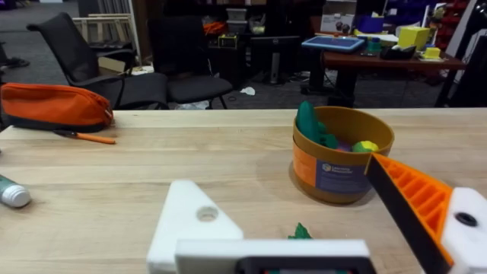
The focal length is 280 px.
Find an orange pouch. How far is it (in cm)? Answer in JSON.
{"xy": [52, 106], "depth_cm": 56.8}
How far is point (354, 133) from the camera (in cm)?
45.6
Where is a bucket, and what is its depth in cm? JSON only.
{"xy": [340, 155], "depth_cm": 34.7}
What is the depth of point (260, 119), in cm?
63.2
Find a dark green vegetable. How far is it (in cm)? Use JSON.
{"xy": [302, 230], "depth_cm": 31.8}
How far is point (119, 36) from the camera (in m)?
3.123
